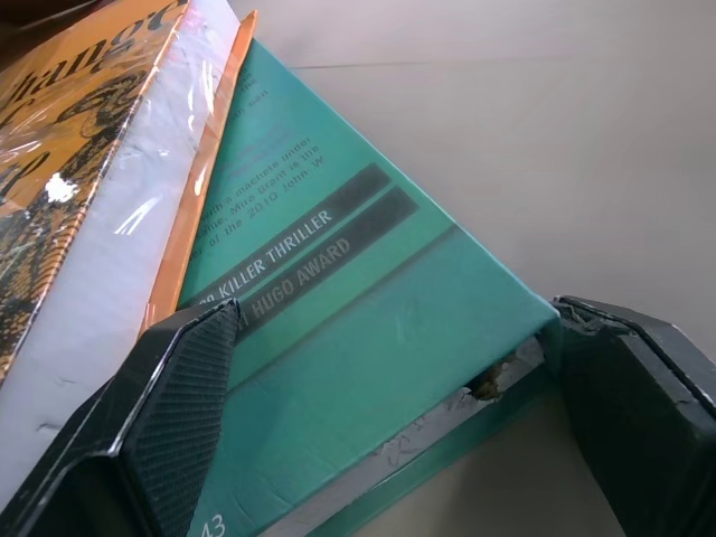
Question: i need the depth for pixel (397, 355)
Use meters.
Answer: 0.089 meters

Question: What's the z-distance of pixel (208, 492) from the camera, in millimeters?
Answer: 89 millimeters

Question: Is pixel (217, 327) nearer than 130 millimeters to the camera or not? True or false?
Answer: true

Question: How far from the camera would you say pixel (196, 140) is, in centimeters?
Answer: 14.2 centimeters

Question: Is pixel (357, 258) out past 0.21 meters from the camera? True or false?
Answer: false

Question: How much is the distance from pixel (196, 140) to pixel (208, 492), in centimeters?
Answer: 10.4 centimeters

